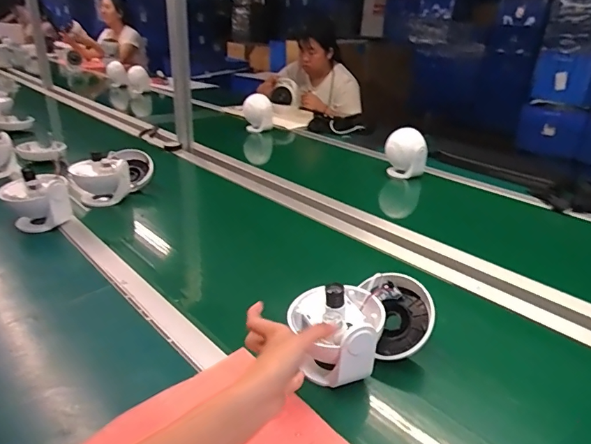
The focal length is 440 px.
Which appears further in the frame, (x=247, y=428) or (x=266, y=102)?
(x=266, y=102)

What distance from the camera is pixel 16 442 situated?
0.44 m

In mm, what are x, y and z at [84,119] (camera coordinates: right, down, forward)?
(-808, -394, 1713)

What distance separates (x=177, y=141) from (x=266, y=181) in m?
0.43

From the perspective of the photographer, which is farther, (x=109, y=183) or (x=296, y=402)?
(x=109, y=183)

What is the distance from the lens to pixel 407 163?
4.039 ft

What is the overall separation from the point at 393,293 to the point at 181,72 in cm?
98.3

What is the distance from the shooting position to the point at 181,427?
1.111ft

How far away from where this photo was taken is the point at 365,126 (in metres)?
1.72

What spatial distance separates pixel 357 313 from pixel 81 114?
1586mm

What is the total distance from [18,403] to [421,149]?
107.5cm

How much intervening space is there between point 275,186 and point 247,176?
11.5 centimetres

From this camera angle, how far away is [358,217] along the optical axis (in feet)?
3.16

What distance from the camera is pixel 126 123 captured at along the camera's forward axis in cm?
164.3

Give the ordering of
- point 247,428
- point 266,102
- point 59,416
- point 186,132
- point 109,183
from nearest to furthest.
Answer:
point 247,428, point 59,416, point 109,183, point 186,132, point 266,102

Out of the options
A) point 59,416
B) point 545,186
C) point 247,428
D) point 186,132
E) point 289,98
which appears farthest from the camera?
point 289,98

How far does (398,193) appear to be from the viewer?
129.2 centimetres

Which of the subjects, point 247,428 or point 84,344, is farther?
point 84,344

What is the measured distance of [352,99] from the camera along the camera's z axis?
2.13 m

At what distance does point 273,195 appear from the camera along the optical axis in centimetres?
112.3

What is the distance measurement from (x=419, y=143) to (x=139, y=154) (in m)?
0.74

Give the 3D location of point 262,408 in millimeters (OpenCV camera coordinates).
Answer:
(-27, 155, 357)

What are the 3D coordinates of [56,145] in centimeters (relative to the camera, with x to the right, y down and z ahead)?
(-65.4, -20.8, 121.9)
